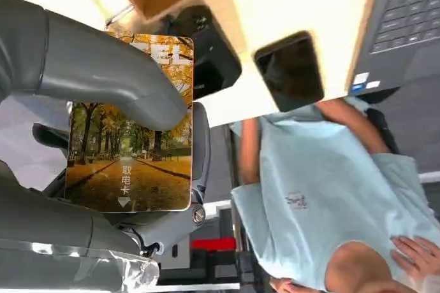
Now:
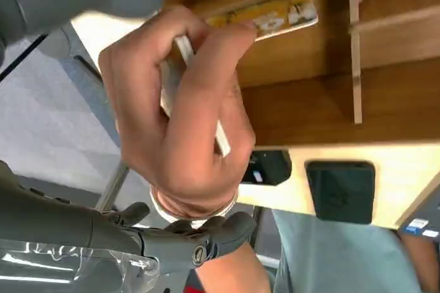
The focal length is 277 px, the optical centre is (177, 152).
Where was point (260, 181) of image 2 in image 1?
[217, 85]
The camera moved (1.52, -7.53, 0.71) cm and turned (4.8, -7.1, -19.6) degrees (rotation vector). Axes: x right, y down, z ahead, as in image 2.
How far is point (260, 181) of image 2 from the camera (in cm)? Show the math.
Same point in image 1: (217, 85)
Lens distortion: small
Corrected for the turn = (217, 85) rotated by (-4.8, 7.1, 19.6) degrees = (268, 130)
Shift in y = 130 - 181 = -51 px
Pixels from centre = 130 - 152 = -22 px
Depth = (focal length · move down - pixels from centre · move ahead) / shift = (277 · (-7.53) - (-22) · 0.71) / (-51) = (-2085.81 - (-15.62)) / (-51) = -2070.19 / (-51) = 40.6 cm
